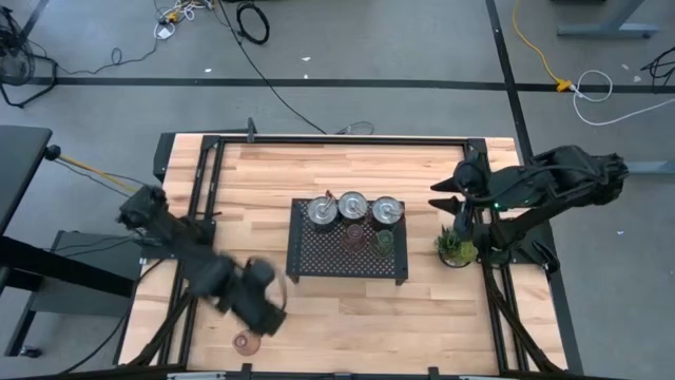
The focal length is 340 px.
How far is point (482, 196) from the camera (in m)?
0.585
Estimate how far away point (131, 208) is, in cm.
59.5
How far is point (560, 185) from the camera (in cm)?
50.9
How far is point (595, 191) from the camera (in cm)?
69.1
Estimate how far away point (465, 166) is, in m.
0.579
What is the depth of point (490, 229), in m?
0.932
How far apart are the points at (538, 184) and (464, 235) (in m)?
0.151
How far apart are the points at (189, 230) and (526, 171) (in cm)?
79.6
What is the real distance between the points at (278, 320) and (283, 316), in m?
0.011
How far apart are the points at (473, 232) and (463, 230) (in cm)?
2.9
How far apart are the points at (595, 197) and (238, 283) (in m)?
0.723
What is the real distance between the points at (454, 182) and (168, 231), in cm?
53.3
